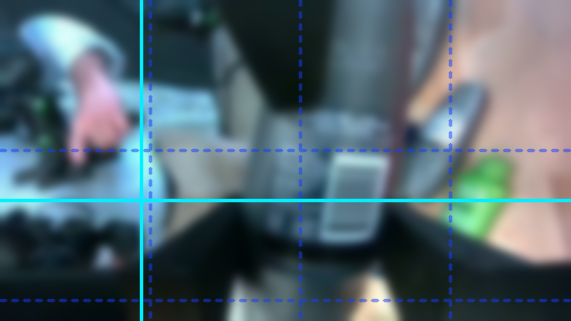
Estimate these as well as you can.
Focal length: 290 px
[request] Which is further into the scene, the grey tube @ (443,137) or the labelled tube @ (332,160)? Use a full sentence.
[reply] As for the grey tube @ (443,137) and the labelled tube @ (332,160), the farther away is the grey tube.
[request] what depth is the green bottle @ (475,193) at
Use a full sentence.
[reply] The distance from the camera to the green bottle @ (475,193) comes out to 9.3 in.
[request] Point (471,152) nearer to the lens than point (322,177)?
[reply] no
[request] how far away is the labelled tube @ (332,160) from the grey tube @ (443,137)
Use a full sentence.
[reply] A string stretched from the grey tube @ (443,137) to the labelled tube @ (332,160) would measure 8.6 in.
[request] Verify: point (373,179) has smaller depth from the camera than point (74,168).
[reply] yes
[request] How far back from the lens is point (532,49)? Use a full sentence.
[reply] From the viewpoint of this photo, point (532,49) is 8.9 in away.
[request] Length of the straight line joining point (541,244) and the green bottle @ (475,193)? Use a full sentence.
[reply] The green bottle @ (475,193) lies at a distance from point (541,244) of about 2.3 in.
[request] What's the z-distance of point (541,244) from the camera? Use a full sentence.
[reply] The z-distance from the camera to point (541,244) is 8.8 in.
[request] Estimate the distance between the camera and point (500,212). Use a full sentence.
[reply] The picture puts point (500,212) at a depth of 9.6 in.
